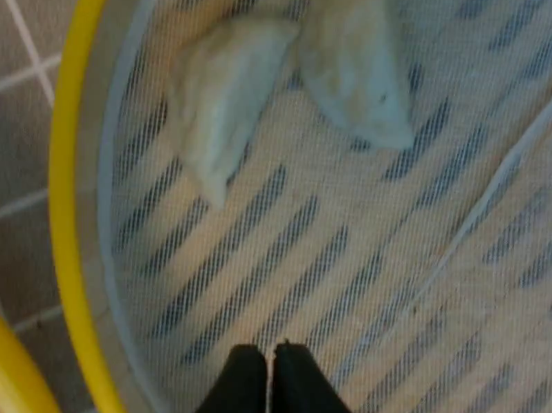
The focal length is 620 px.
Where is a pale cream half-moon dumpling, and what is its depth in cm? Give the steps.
Pixel: (225, 70)
Opposite edges: (184, 167), (249, 16)
Span in pixels = sqrt((249 - 184)^2 + (167 - 16)^2) = 164 px
Physical span: about 5.0 cm
Distance from the camera = focal length * physical span / span in pixels = 620 * 5.0 / 164 = 18.9 cm
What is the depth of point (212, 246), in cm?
20.2
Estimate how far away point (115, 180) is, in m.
0.194
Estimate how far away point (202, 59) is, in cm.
18.4
